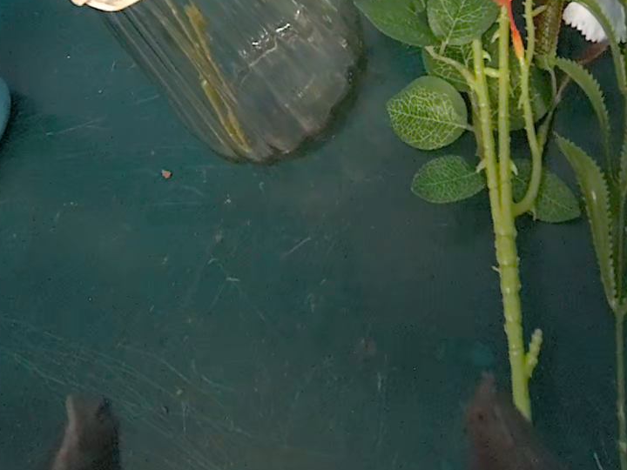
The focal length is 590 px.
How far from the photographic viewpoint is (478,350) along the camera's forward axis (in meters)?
0.24

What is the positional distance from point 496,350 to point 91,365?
0.20m

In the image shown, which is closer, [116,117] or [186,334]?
[186,334]

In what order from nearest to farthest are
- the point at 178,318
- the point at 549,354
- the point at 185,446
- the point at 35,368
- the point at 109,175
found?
the point at 549,354, the point at 185,446, the point at 178,318, the point at 35,368, the point at 109,175

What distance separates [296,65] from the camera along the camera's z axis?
0.849ft

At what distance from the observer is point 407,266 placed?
0.26 metres

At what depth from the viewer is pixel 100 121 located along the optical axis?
0.38 m

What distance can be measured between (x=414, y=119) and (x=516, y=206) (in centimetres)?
6.1

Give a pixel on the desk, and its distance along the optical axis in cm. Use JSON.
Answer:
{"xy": [167, 299], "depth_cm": 30.7}

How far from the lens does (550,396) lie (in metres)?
0.22

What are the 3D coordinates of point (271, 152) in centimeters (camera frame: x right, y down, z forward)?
(-2.2, -4.0, 29.1)

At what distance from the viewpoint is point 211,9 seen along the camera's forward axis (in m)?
0.22

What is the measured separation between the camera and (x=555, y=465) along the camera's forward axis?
0.297ft

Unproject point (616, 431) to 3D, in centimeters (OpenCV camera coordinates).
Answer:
(9.7, 5.6, 21.1)

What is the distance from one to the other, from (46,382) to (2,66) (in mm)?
278

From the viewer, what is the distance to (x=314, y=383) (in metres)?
0.26

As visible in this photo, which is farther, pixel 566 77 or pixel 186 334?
pixel 186 334

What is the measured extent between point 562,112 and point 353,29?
0.332 feet
